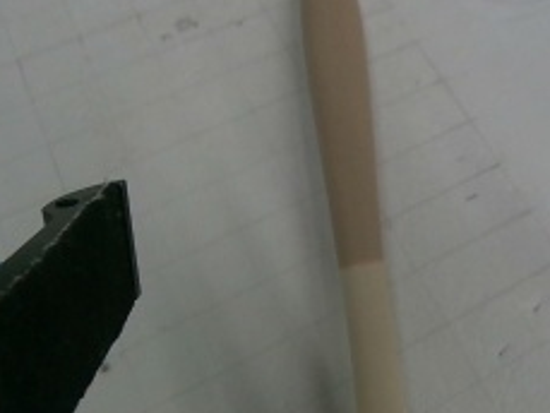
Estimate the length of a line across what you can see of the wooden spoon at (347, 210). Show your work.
Actual size ≈ 1.7 cm
Edge pixels: (329, 213), (379, 207)
Size in pixels = √((379 − 329)² + (213 − 207)²) = 50 px
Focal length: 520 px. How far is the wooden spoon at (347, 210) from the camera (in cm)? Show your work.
Depth = focal length × actual size / size in pixels = 520 × 1.7 / 50 = 17.7 cm
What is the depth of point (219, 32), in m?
0.206
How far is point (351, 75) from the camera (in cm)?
19.1
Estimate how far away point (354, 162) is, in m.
0.179
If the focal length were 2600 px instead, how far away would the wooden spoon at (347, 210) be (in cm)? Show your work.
Depth = focal length × actual size / size in pixels = 2600 × 1.7 / 50 = 88.4 cm
